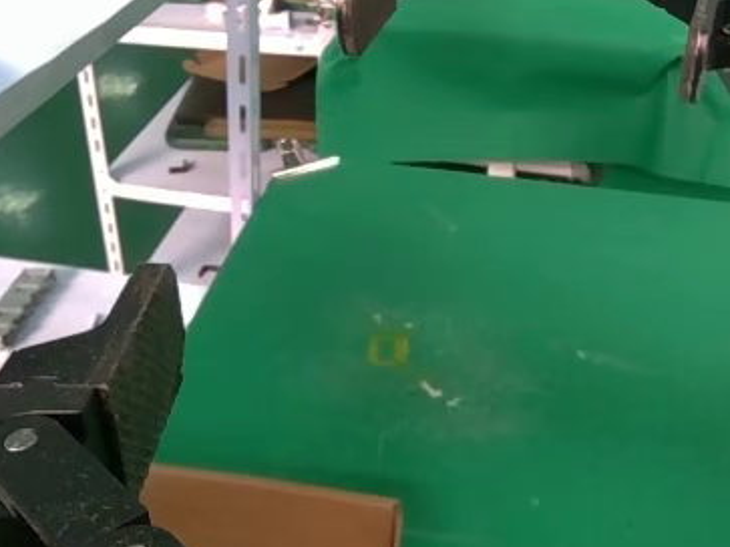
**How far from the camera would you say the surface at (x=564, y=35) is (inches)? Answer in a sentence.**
From where the picture was taken, the surface at (x=564, y=35) is about 56.7 in away.

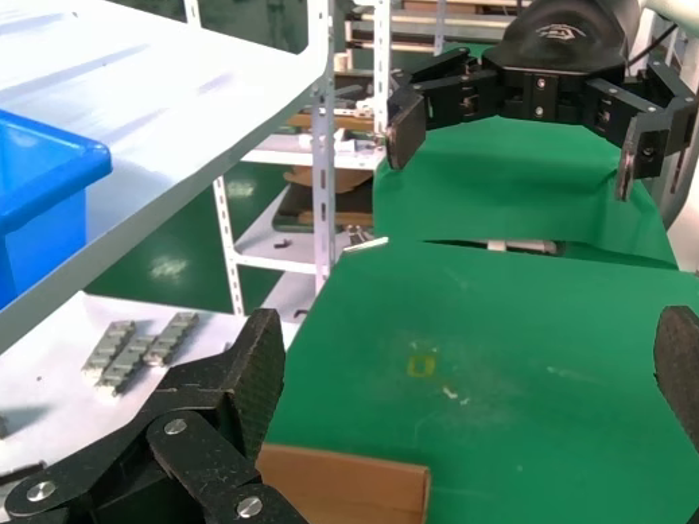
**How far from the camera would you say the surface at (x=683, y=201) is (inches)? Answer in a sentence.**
From where the picture was taken, the surface at (x=683, y=201) is about 75.8 in away.

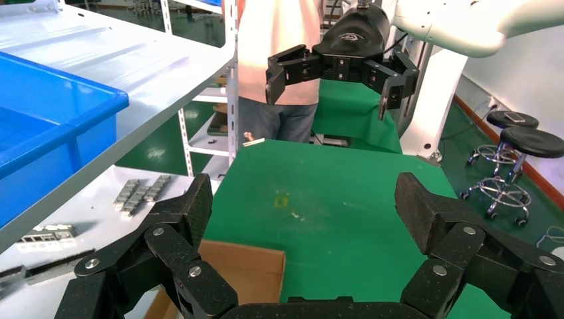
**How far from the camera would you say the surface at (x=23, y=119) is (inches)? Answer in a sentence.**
From where the picture was taken, the surface at (x=23, y=119) is about 15.0 in away.

